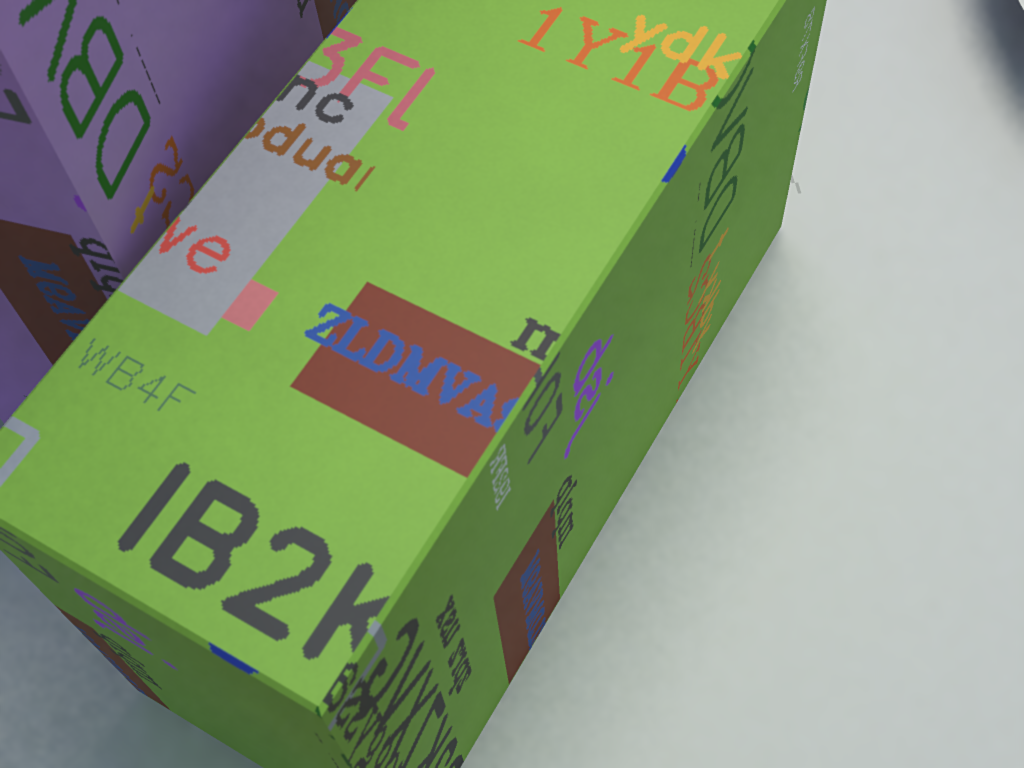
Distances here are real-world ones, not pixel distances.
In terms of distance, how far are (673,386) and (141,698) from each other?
0.12 m

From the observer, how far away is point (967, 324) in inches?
11.71

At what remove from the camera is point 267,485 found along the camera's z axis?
18.5 cm

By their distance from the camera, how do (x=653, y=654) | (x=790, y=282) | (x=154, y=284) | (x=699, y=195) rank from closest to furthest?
1. (x=154, y=284)
2. (x=699, y=195)
3. (x=653, y=654)
4. (x=790, y=282)

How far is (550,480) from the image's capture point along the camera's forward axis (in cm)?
22.2

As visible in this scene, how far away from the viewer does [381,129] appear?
0.21 m

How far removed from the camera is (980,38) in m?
0.34

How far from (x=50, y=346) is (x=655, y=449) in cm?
12.0

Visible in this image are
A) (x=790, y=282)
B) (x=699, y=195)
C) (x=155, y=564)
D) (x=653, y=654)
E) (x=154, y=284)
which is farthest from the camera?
(x=790, y=282)

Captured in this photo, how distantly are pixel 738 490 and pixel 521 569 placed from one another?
6.8 centimetres

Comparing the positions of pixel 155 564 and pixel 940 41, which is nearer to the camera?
pixel 155 564

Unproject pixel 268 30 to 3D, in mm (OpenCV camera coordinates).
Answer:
(-42, -60, 239)

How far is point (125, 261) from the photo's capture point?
207 mm

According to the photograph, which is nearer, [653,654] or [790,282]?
[653,654]

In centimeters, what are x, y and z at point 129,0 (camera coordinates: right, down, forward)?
(-5.2, -5.2, 19.1)

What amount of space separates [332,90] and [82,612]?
8.9cm

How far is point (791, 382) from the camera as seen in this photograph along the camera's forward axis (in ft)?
0.96

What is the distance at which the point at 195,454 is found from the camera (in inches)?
7.40

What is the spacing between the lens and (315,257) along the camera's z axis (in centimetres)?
20.2

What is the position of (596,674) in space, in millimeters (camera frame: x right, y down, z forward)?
(16, 55, 265)

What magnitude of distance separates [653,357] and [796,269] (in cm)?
7.0

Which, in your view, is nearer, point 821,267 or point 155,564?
point 155,564

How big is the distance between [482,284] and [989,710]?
132 millimetres
